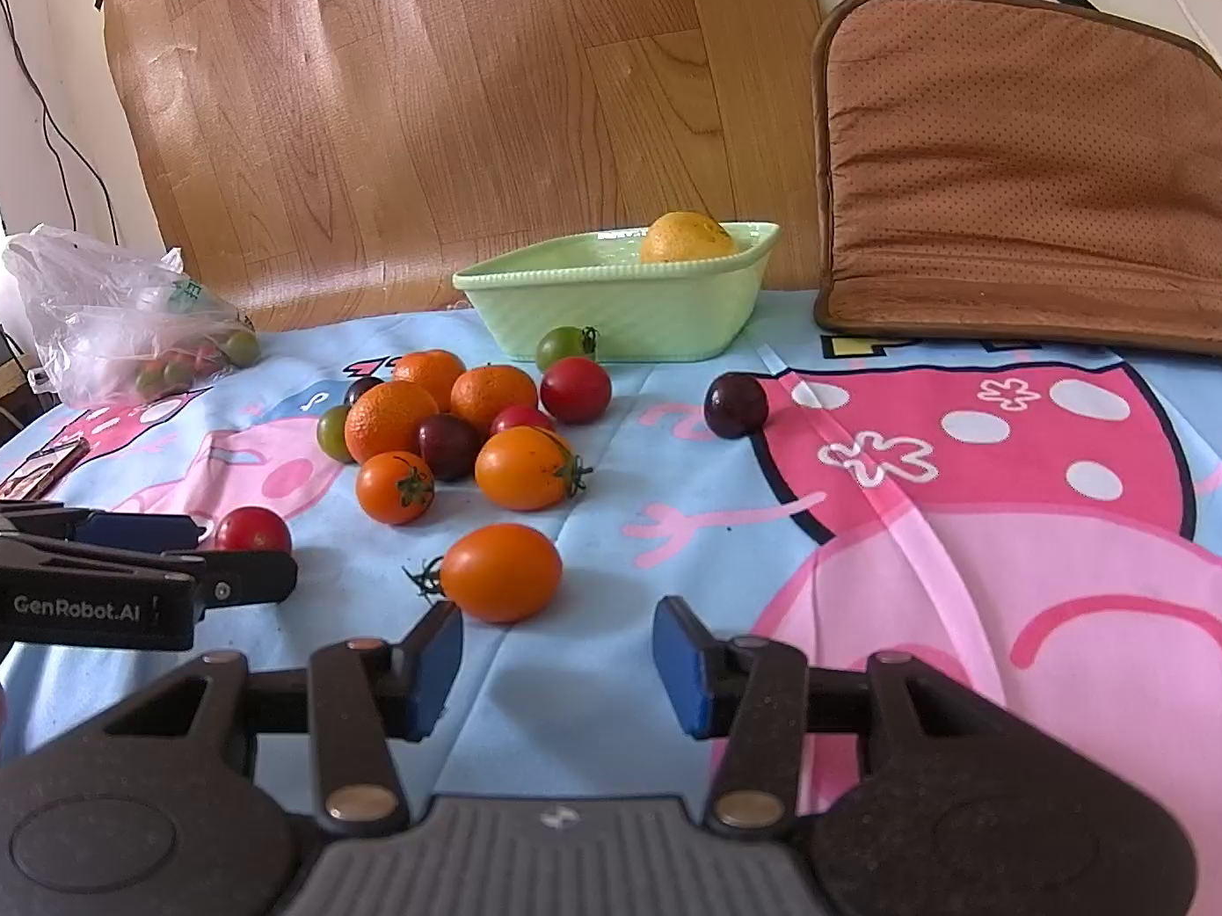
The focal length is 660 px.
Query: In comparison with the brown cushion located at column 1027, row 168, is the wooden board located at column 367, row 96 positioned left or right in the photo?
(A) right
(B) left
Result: B
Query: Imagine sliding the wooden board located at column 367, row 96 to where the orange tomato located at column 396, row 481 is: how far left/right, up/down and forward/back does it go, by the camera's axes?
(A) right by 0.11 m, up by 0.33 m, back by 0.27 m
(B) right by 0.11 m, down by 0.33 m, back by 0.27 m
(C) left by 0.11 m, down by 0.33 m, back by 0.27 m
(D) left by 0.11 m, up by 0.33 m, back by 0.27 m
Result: B
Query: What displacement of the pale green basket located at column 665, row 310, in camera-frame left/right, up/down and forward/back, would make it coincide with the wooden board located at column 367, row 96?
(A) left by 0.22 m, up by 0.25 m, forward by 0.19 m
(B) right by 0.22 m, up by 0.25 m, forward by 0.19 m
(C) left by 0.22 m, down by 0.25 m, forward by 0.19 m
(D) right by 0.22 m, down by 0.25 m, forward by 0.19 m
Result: A
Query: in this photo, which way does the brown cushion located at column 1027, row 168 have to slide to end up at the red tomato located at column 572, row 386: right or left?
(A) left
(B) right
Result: A
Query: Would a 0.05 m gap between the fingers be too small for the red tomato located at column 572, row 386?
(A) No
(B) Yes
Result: A
